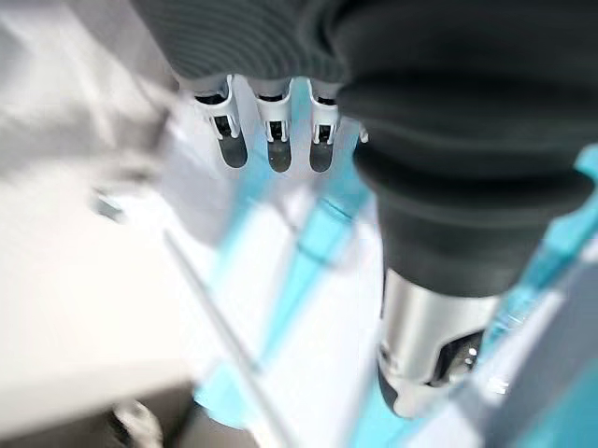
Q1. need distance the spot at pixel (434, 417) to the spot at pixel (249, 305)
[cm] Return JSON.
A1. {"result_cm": 15.4}

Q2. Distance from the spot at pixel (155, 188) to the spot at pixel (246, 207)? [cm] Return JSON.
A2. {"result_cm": 22.2}

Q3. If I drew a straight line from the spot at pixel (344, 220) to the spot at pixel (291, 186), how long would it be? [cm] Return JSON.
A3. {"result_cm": 6.0}

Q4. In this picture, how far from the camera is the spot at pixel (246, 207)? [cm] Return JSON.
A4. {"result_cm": 26.7}

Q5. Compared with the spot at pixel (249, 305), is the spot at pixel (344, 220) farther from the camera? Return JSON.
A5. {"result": false}

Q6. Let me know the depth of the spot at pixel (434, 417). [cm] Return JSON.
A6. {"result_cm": 14.3}

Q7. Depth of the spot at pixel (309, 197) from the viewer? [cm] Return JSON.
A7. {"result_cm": 21.3}

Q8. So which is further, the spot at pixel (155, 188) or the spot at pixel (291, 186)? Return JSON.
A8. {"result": "spot at pixel (155, 188)"}

